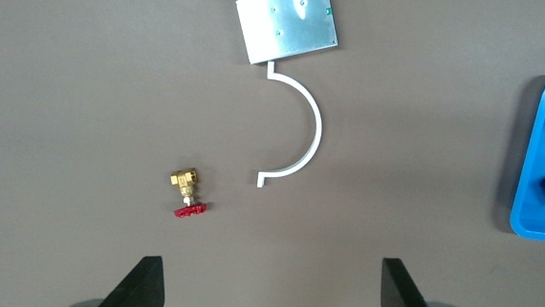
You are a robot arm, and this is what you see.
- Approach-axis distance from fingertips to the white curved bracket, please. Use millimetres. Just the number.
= 421
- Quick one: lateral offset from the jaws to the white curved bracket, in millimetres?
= left: 37
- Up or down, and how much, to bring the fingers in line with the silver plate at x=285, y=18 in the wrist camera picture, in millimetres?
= up: 199
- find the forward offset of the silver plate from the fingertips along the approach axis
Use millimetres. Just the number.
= 380
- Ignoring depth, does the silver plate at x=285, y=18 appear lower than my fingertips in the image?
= no
